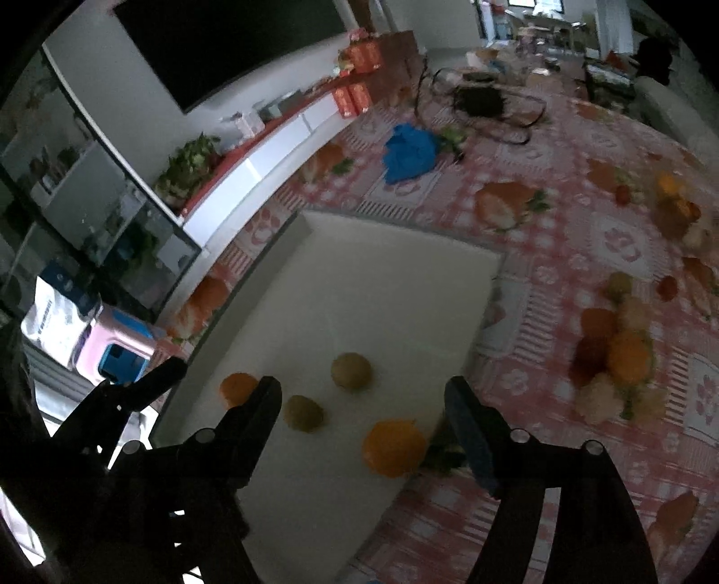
What depth does the camera see the spot at pixel [325, 239] at (cm)? Tell me briefly.
From the viewpoint of this photo, the spot at pixel [325, 239] is 28.1 cm away.
What depth does the camera see the yellow-green fruits at [305, 412] at (cm)? Tell me briefly.
From the viewpoint of this photo, the yellow-green fruits at [305, 412] is 17.3 cm away.
What depth does the camera see the oranges at [237, 387] at (cm)? Tell me briefly.
From the viewpoint of this photo, the oranges at [237, 387] is 18.6 cm away.
